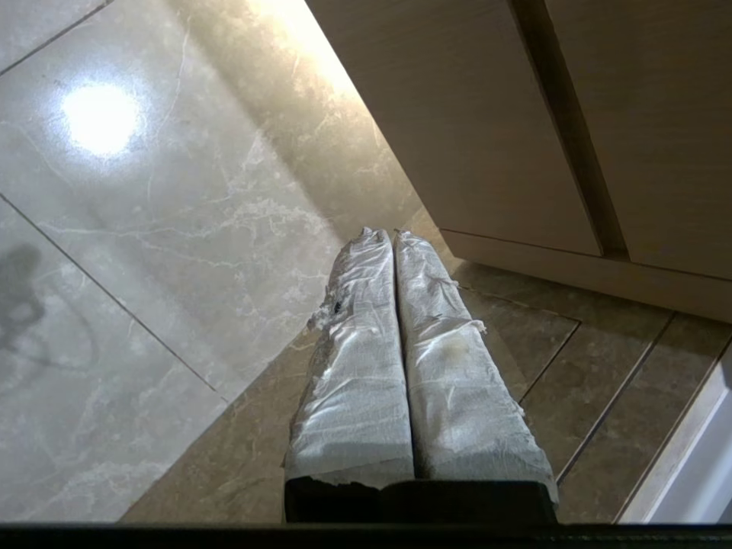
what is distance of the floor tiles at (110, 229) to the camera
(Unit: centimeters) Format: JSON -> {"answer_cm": 69.5}
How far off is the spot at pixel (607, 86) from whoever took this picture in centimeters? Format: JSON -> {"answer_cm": 39.6}
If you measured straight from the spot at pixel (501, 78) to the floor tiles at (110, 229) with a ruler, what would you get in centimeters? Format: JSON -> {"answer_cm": 56.0}
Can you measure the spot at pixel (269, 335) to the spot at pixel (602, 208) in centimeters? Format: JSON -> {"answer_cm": 58.0}
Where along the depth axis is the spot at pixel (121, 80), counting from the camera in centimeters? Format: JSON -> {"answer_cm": 67.0}
